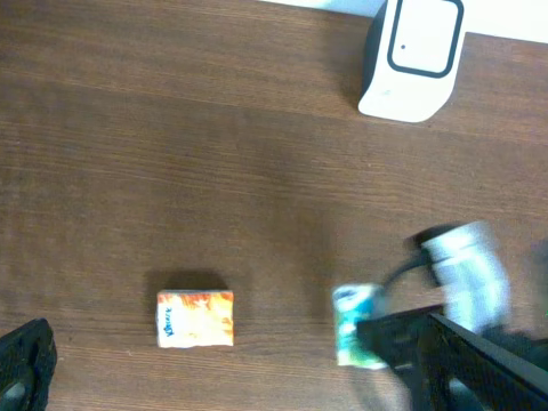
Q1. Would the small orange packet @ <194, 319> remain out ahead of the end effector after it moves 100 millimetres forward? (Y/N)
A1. Y.

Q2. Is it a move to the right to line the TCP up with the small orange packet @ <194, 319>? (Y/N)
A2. N.

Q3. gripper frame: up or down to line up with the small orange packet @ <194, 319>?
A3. Down.

